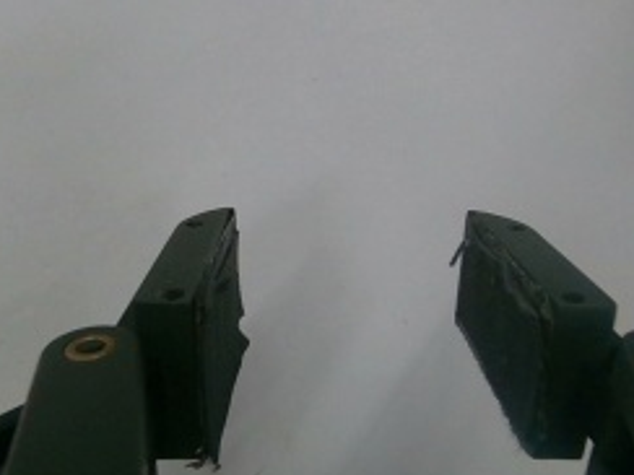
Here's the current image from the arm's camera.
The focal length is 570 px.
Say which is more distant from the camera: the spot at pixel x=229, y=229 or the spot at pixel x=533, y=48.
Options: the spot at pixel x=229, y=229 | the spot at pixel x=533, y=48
the spot at pixel x=533, y=48
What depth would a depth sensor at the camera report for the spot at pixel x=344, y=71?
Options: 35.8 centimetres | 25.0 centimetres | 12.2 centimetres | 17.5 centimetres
17.5 centimetres
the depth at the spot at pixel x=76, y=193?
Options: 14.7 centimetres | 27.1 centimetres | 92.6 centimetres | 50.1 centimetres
14.7 centimetres
